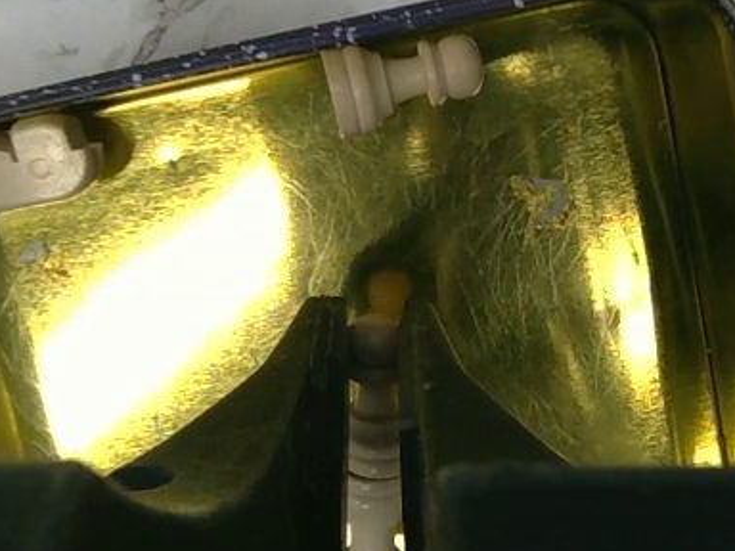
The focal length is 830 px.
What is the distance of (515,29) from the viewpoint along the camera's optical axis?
15.3 centimetres

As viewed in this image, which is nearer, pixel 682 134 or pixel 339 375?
pixel 339 375

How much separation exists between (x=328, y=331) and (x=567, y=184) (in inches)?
2.48

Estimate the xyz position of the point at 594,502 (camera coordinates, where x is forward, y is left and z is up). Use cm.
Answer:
(3.3, -0.9, -0.9)

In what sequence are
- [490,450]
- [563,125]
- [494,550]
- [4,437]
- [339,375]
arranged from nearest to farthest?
1. [494,550]
2. [490,450]
3. [339,375]
4. [563,125]
5. [4,437]

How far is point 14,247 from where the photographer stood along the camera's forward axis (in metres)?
0.176

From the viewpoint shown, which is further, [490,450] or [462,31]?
[462,31]

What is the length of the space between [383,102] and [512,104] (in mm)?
28

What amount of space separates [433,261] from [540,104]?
3.8 cm

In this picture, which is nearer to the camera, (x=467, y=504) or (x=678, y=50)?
(x=467, y=504)

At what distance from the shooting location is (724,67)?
0.369 ft

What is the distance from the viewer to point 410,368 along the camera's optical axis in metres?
0.109

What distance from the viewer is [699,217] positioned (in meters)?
0.151

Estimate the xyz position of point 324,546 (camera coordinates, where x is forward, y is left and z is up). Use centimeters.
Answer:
(8.5, 0.4, -2.7)

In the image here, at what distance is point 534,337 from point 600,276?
18 millimetres

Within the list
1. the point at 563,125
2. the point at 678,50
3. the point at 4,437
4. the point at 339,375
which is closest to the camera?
the point at 339,375

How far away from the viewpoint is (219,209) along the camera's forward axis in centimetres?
17.0

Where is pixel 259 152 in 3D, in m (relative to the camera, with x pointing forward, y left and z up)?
(0.166, 0.021, 0.025)

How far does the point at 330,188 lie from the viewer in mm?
168

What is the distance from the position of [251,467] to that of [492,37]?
0.104 metres

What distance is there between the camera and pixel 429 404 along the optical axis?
96 millimetres

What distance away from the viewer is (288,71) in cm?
16.2

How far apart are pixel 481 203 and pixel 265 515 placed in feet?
0.371
